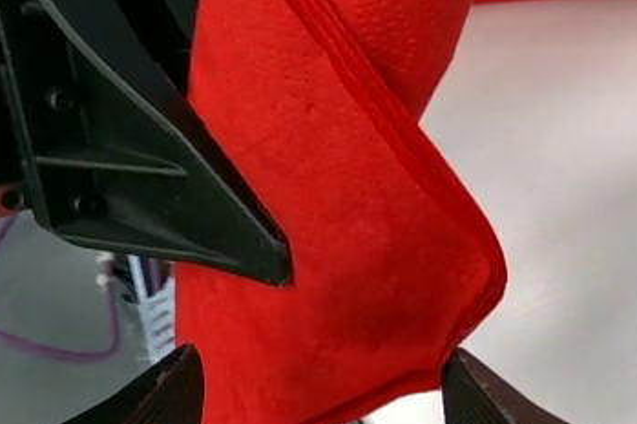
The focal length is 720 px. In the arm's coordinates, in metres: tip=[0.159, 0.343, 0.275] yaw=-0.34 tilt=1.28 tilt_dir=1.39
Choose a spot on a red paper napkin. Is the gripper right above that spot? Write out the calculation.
Red paper napkin: at (325, 33)
Where the gripper would land: (367, 383)
Error right in the image ≈ 0.020 m (measured in the arm's xy plane; from this camera angle, the point appears left of the landing spot)
Error up in the image ≈ 0.051 m
Image right, in the arm's axes = (cos(yaw), sin(yaw)) = (cos(-0.34), sin(-0.34)) = (0.943, -0.333)
Image up, in the arm's axes = (-sin(yaw), cos(yaw)) = (0.333, 0.943)
Move = error right × image right + error up × image up = 0.020 × (0.943, -0.333) + 0.051 × (0.333, 0.943) = (0.036, 0.041) m
New position = tip + move = (0.159, 0.343) + (0.036, 0.041) = (0.195, 0.384) m
Distance to move = √(0.036² + 0.041²) = 0.055 m
Lined up (within 0.02 m)? 0.055 ≥ 0.02, so no
